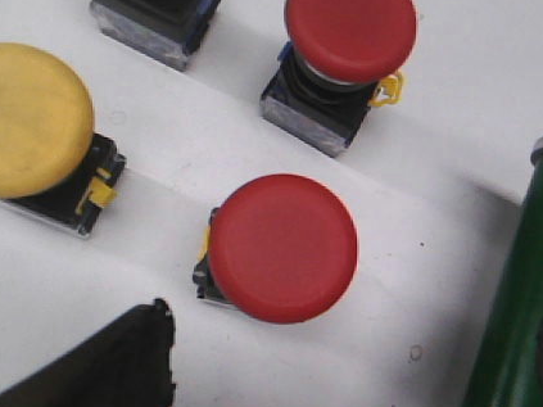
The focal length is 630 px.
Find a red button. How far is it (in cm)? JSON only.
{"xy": [348, 12], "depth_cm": 17.8}
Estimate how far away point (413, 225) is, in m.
0.249
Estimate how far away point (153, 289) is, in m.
0.219
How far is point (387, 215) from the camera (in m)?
0.247
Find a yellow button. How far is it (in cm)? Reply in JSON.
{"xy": [19, 104], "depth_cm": 15.0}
